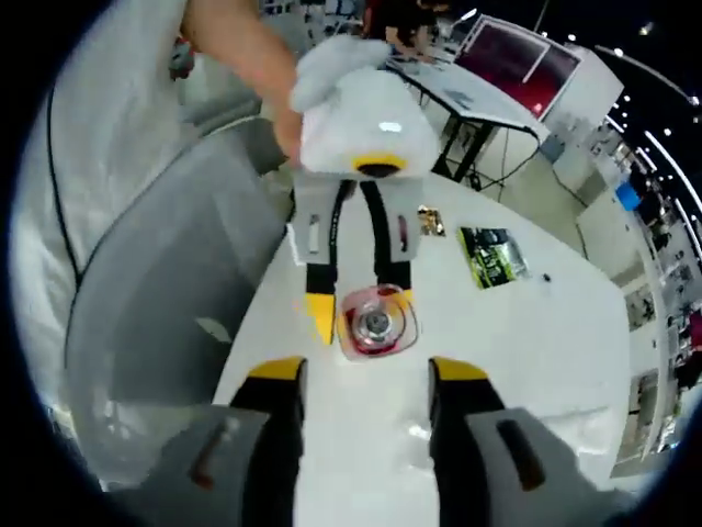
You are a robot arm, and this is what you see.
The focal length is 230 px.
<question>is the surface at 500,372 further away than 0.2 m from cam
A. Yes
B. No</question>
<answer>A</answer>
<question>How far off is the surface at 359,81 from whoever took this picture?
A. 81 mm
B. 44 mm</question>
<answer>A</answer>
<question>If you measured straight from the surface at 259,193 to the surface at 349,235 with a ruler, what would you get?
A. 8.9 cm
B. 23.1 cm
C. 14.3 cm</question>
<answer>C</answer>
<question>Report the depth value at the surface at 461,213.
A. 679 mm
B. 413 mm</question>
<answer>B</answer>
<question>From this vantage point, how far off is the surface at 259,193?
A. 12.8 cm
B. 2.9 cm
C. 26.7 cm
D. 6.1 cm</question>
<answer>C</answer>
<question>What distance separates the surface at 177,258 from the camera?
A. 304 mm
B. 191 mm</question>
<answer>B</answer>
